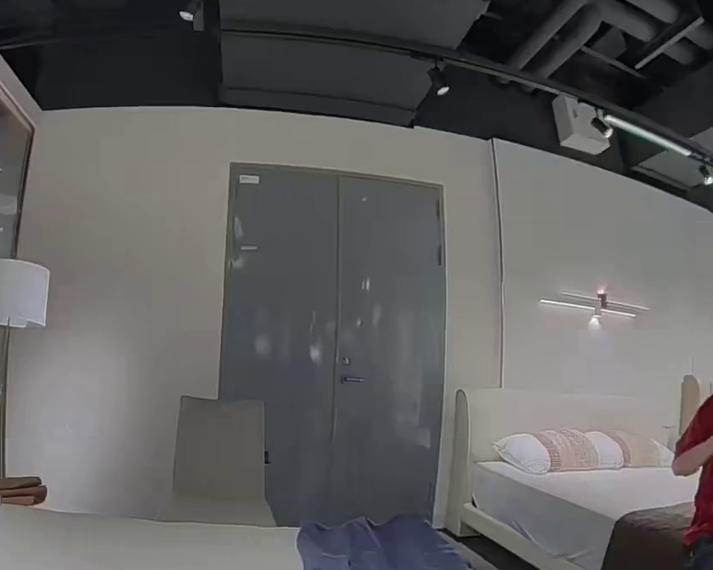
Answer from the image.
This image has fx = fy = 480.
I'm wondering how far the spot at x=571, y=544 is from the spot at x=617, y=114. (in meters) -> 2.59m
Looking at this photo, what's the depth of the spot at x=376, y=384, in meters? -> 3.00m
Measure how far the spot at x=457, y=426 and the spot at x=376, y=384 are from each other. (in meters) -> 0.60m
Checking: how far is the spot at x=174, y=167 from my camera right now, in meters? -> 2.94m
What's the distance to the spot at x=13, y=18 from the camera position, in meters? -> 2.85m
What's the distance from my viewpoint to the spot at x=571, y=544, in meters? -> 1.76m
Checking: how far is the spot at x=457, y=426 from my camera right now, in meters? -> 3.01m
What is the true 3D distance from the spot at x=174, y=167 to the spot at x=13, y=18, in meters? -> 2.04m
